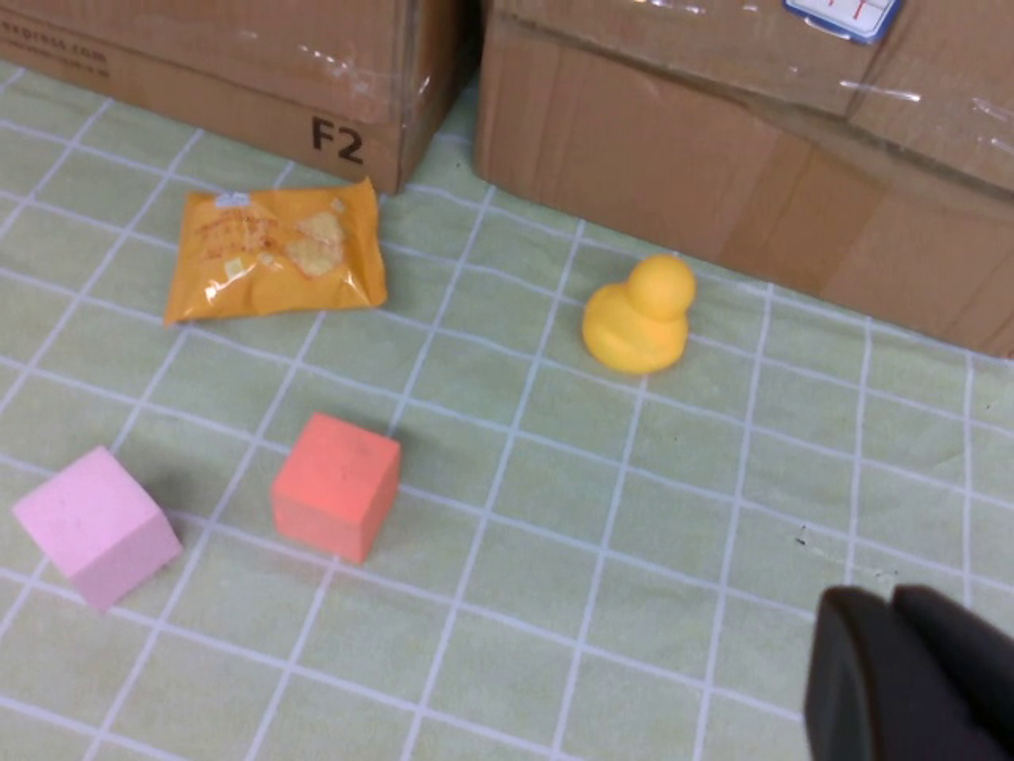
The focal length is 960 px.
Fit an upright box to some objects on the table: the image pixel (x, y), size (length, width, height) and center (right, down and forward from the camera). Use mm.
- pink cube: [92, 520], [36, 35, 38], [-139, 54, 330] mm
- red cube: [336, 489], [37, 37, 36], [-61, 43, 352] mm
- orange snack packet: [266, 252], [92, 60, 28], [-100, -55, 419] mm
- yellow rubber duck: [636, 325], [43, 35, 44], [57, -25, 415] mm

